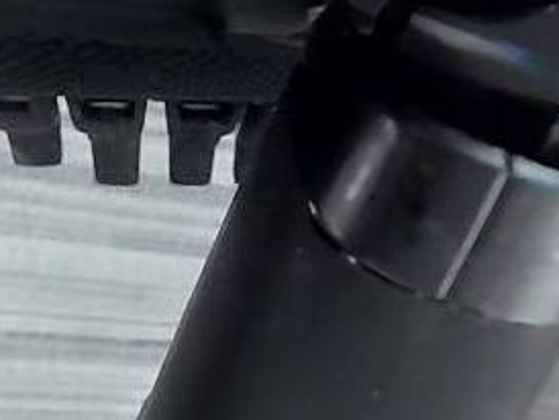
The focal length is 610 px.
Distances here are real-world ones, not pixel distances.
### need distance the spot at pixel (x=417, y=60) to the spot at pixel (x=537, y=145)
The real-world distance between the spot at pixel (x=417, y=60) and the spot at pixel (x=537, y=145) is approximately 14 millimetres.

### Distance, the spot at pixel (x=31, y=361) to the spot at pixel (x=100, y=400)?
distance from the spot at pixel (x=31, y=361) to the spot at pixel (x=100, y=400) is roughly 74 millimetres

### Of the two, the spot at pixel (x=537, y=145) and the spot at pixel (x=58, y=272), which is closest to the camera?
In the comparison between the spot at pixel (x=537, y=145) and the spot at pixel (x=58, y=272), the closer to the camera is the spot at pixel (x=537, y=145).

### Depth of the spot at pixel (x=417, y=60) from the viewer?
The picture puts the spot at pixel (x=417, y=60) at a depth of 51 millimetres.

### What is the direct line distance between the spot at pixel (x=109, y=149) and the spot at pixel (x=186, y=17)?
The distance separating the spot at pixel (x=109, y=149) and the spot at pixel (x=186, y=17) is roughly 81 millimetres.

